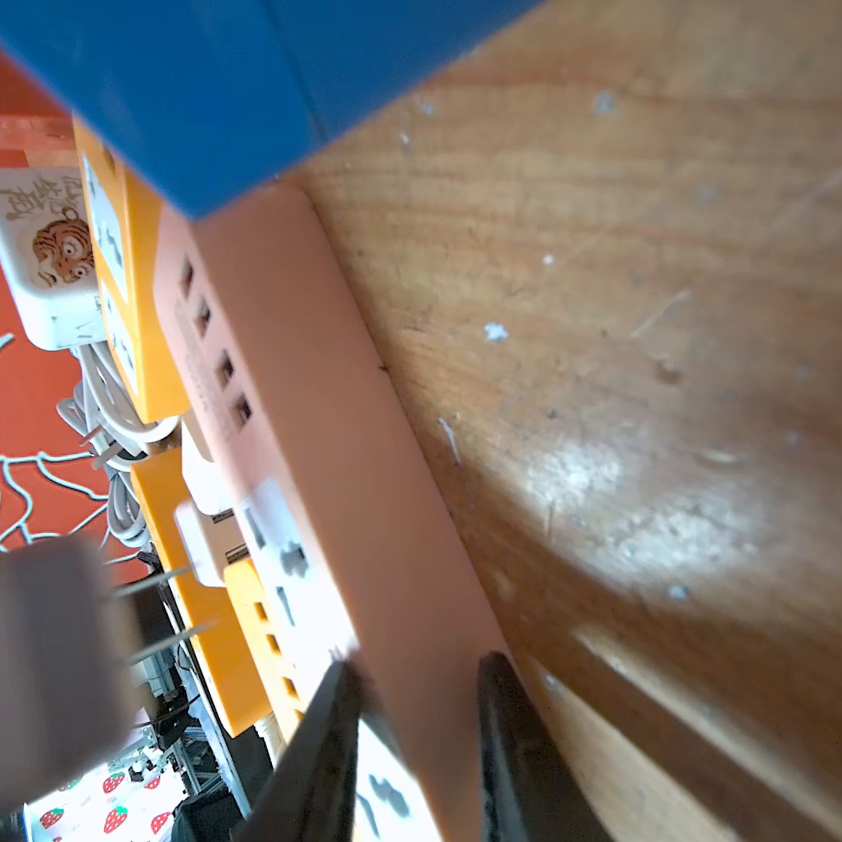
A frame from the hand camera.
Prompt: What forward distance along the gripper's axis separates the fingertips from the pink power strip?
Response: 0.6 cm

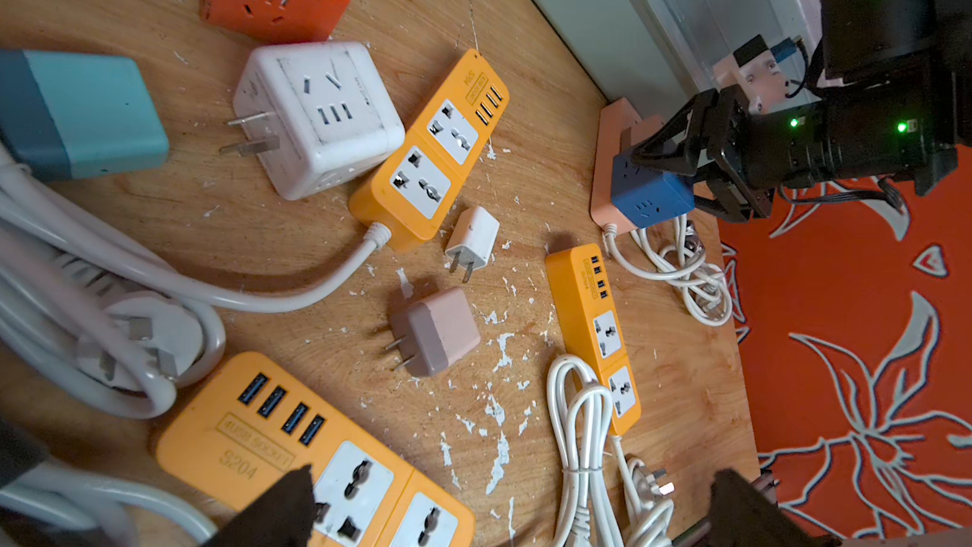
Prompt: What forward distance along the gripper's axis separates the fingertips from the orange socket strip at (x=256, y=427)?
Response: 5.9 cm

